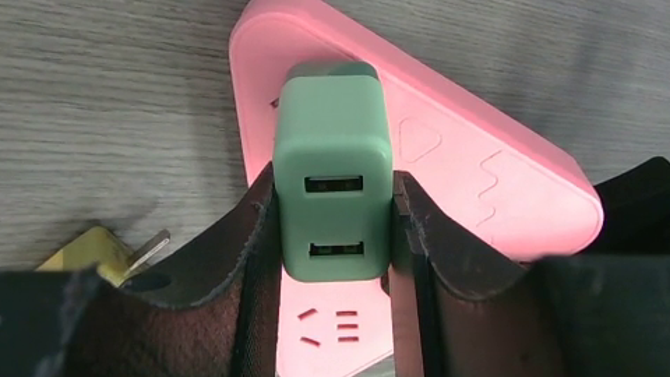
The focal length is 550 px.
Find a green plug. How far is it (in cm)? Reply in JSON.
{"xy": [332, 172], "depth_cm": 11.5}
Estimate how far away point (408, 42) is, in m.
0.22
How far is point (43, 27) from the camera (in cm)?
15.7
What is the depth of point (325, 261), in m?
0.12
